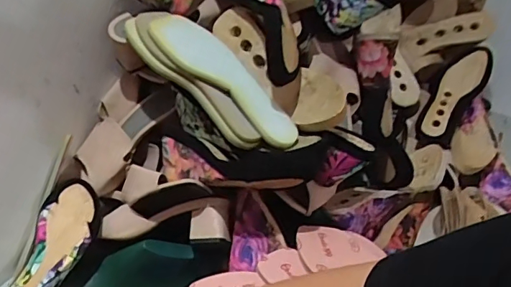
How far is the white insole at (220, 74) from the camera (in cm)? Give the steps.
Edges: (158, 18), (297, 138)
True size ≈ 23.9 cm
Size in the image = sqrt((297 - 158)^2 + (138 - 18)^2) = 184 px
Focal length ≈ 480 px
Depth = focal length * true size / size in the image = 480 * 23.9 / 184 = 62.3 cm
